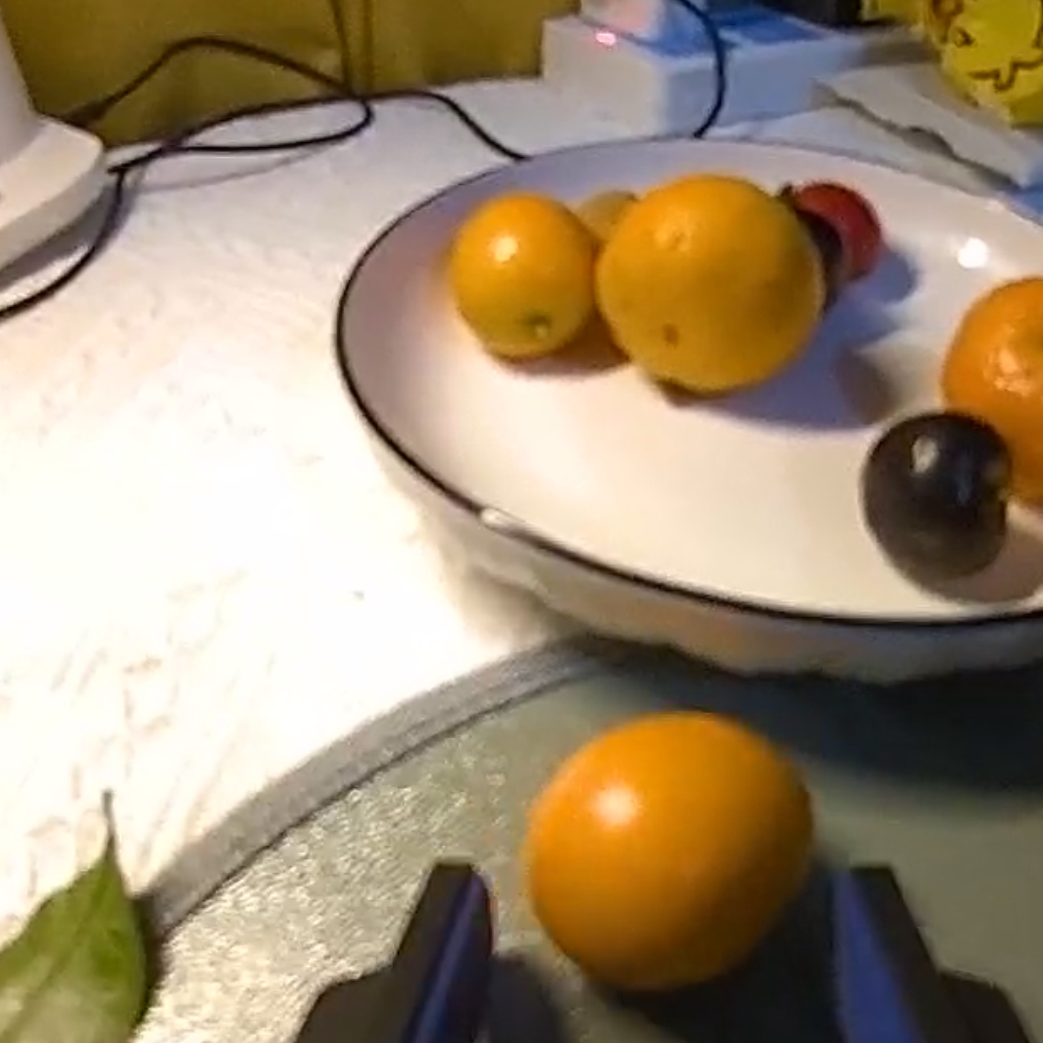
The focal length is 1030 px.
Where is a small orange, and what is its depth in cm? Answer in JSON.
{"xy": [669, 850], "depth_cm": 10.8}
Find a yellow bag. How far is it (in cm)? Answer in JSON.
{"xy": [1032, 37], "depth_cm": 29.4}
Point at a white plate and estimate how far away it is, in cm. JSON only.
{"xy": [491, 460], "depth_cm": 18.5}
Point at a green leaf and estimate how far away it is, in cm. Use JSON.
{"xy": [17, 1018], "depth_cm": 11.4}
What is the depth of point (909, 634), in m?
0.134
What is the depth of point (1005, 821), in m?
0.152
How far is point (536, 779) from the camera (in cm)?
15.1
